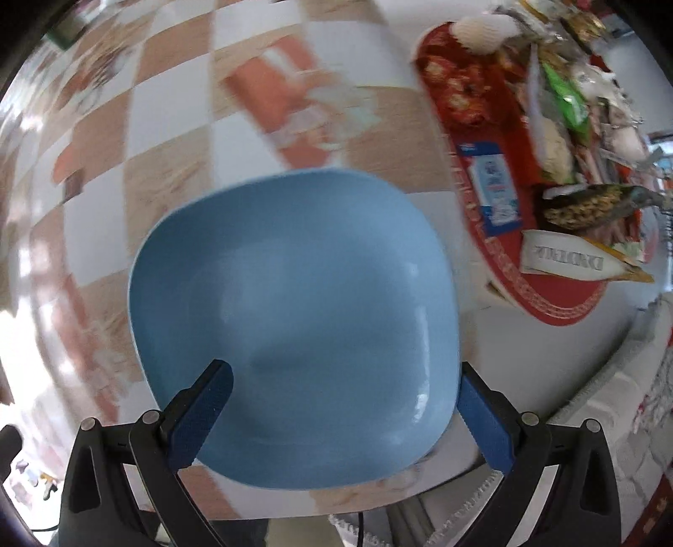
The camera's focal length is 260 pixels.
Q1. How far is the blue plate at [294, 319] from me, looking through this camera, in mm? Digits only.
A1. 117

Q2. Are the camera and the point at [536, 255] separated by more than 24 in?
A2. No

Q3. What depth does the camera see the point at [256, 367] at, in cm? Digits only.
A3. 12.0

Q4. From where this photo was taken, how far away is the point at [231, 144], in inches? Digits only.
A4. 4.2

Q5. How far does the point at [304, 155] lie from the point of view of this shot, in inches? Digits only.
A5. 4.3

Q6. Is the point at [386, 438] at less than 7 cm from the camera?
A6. No

